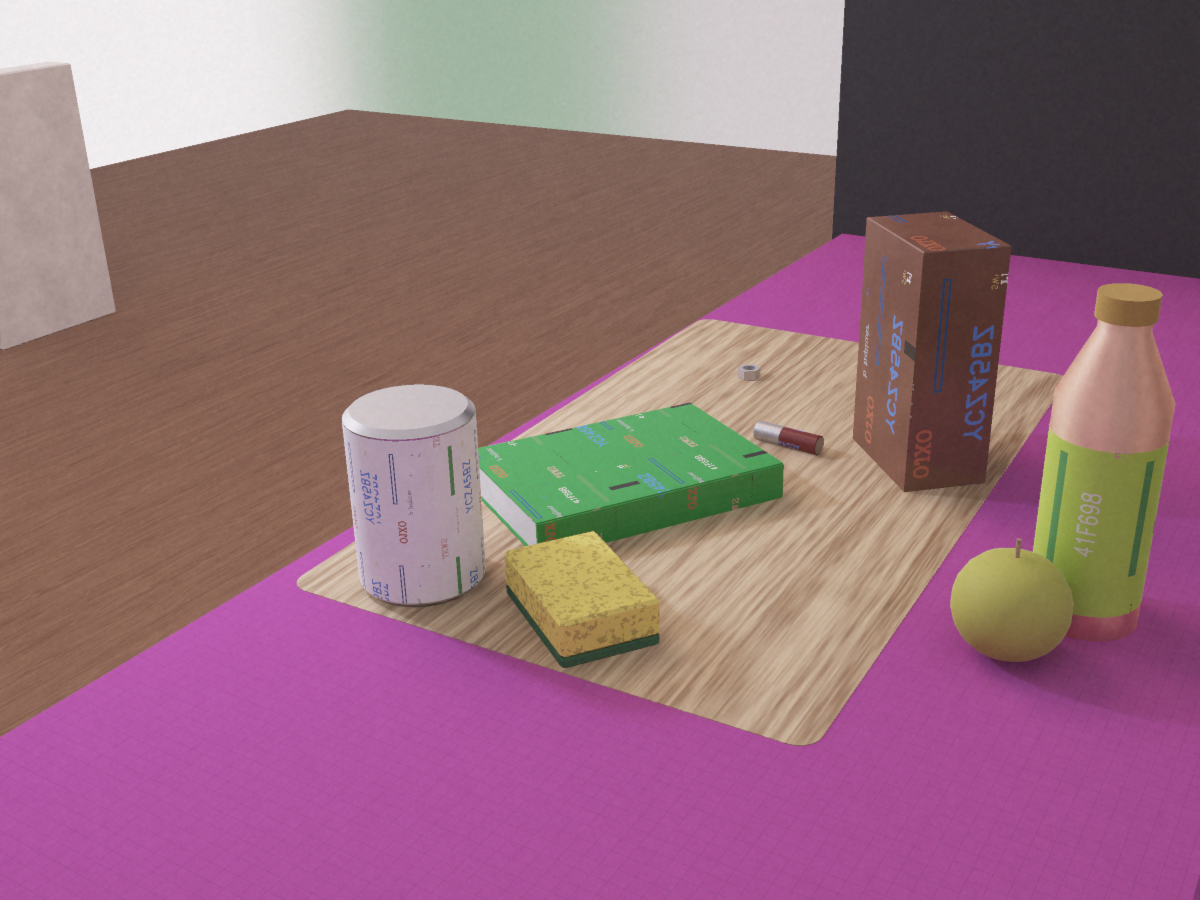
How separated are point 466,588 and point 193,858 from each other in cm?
23.3

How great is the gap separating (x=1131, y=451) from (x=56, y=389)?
299.4cm

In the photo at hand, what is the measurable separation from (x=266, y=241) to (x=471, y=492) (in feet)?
12.809

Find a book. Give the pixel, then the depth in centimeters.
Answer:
(625, 476), 83.3 centimeters

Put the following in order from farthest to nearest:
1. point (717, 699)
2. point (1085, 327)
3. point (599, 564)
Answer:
1. point (1085, 327)
2. point (599, 564)
3. point (717, 699)

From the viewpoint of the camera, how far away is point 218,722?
0.643 m

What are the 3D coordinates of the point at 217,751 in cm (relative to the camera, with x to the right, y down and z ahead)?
(-18.3, 14.4, 62.2)

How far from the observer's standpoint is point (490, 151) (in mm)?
5736

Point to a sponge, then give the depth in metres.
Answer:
[581,599], 0.688 metres

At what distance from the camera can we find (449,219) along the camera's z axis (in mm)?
4637

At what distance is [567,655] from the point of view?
0.675 meters

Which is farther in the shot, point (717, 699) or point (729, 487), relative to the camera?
point (729, 487)

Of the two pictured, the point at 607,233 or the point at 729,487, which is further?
the point at 607,233

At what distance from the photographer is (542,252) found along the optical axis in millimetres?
4214

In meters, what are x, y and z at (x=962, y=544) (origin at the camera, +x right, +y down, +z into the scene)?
(0.221, 0.058, 0.794)

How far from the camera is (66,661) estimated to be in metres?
2.073

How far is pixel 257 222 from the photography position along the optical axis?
4.657m

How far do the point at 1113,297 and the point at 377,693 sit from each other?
41.7 cm

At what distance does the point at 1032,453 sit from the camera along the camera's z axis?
2.993 feet
